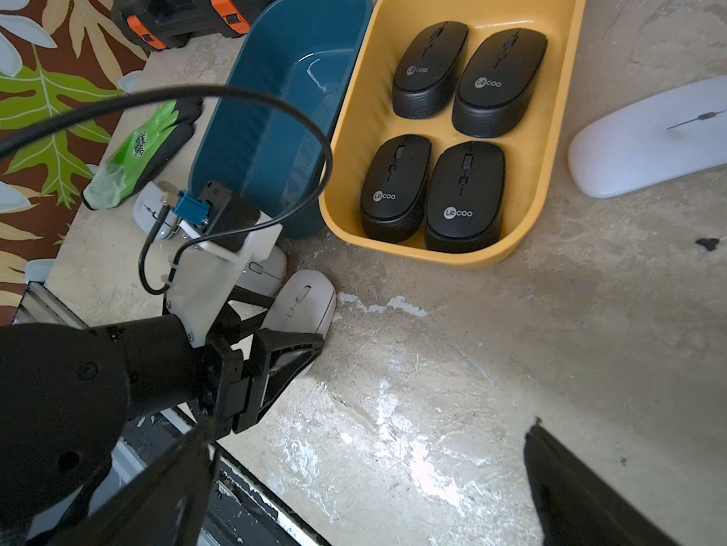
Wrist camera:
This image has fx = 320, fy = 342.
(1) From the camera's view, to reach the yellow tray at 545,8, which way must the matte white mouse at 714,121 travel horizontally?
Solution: left
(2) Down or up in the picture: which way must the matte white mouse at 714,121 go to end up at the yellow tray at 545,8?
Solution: up
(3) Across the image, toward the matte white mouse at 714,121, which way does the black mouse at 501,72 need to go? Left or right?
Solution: right
